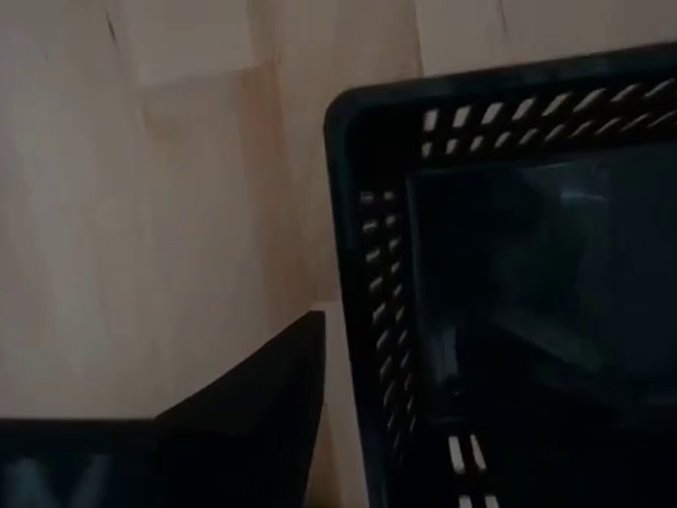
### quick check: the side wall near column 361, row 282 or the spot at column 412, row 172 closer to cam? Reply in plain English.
Between the side wall near column 361, row 282 and the spot at column 412, row 172, the one closer to the camera is the side wall near column 361, row 282.

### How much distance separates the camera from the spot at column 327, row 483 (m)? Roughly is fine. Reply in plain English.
The camera sees the spot at column 327, row 483 at a depth of 0.17 m.

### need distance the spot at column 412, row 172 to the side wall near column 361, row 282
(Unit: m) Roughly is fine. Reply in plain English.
Between the spot at column 412, row 172 and the side wall near column 361, row 282, the distance is 0.06 m.

